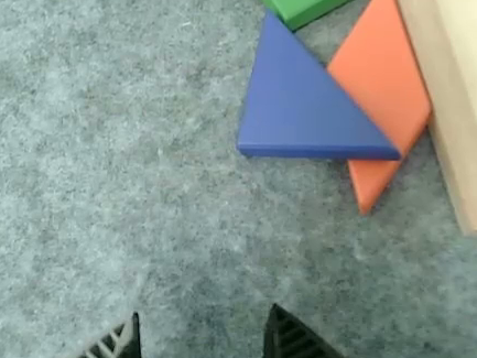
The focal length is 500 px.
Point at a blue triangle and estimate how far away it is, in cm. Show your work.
Position in the image: (299, 116)
Edges: (254, 155), (335, 82)
Size in pixels = √((335 − 254)² + (155 − 82)²) = 109 px
Physical size ≈ 3.2 cm
Depth = focal length × physical size ÷ size in pixels = 500 × 3.2 ÷ 109 = 14.7 cm
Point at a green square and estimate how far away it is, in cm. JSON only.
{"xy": [296, 3], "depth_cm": 16.2}
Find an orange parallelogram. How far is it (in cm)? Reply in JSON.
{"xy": [375, 66], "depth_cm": 15.4}
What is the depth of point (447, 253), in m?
0.145
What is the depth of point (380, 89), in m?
0.152
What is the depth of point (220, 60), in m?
0.165
